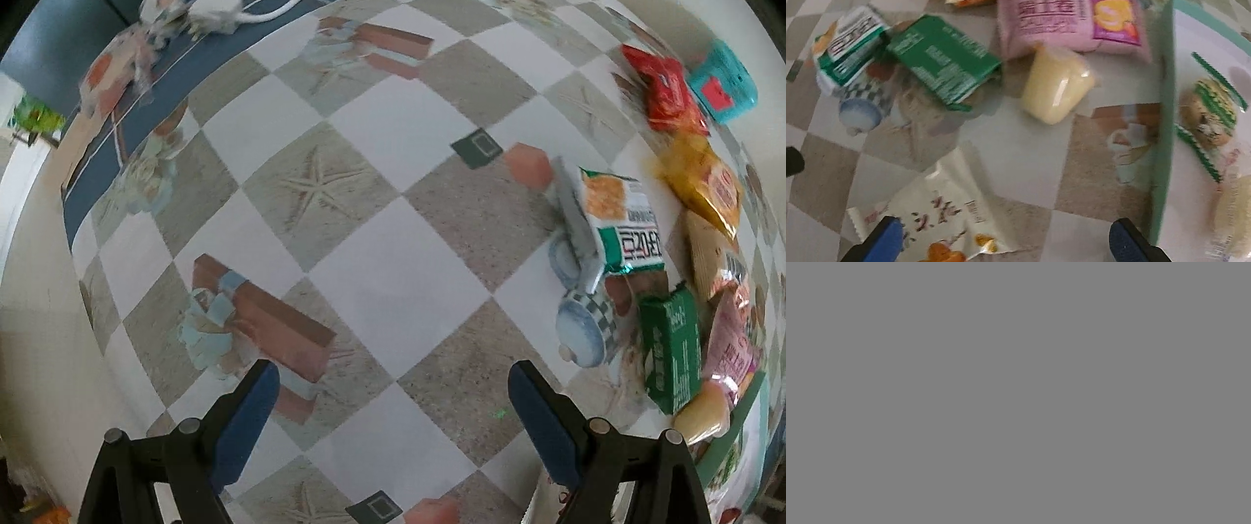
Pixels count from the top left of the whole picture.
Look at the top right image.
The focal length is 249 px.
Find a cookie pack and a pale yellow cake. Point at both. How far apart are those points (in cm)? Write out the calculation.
Cookie pack: pixel (1209, 111), depth: about 12.6 cm
Pale yellow cake: pixel (1055, 87), depth: about 12.6 cm
Offset across the image: about 11.4 cm
Depth offset = 12.6 - 12.6 = 0.0 cm
Distance = sqrt(offset across the image^2 + depth offset^2) = sqrt(11.4^2 + 0.0^2) = 11.4 cm
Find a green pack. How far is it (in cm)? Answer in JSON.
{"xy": [943, 63], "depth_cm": 13.7}
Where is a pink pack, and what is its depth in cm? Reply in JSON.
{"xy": [1063, 18], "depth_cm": 13.4}
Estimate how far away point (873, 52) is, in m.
0.160
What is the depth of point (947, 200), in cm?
12.8
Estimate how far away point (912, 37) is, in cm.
14.3
